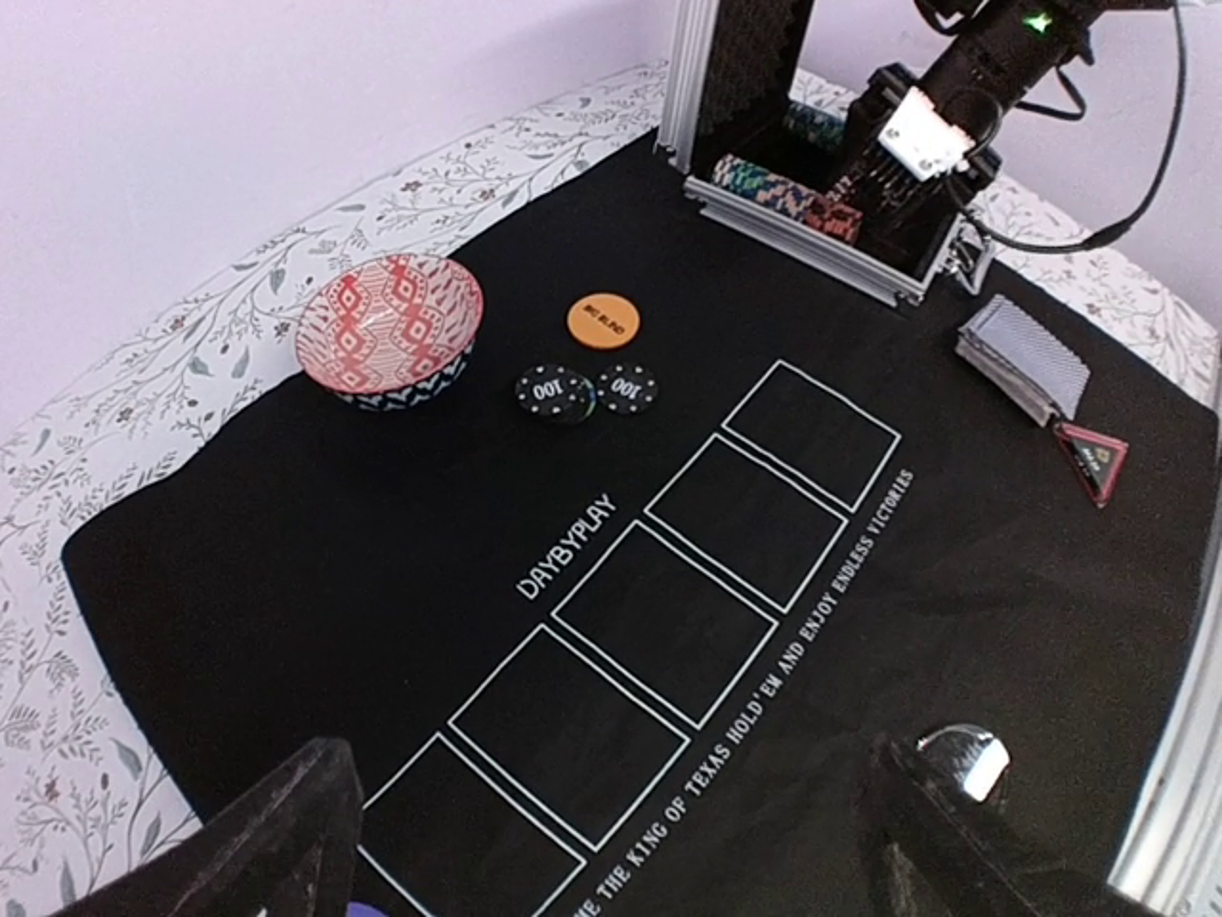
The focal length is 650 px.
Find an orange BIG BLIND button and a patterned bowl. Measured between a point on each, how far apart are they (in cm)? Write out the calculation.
Orange BIG BLIND button: pixel (604, 319), depth ≈ 43.4 cm
Patterned bowl: pixel (388, 329), depth ≈ 41.6 cm
Offset in the image plane ≈ 14.5 cm
Depth offset = 43.4 − 41.6 = 1.8 cm
Total distance = √(offset in the image plane² + depth offset²) = √(14.5² + 1.8²) = 14.6 cm
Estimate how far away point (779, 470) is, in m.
0.374
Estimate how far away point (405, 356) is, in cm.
41.1
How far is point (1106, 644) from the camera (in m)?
0.305
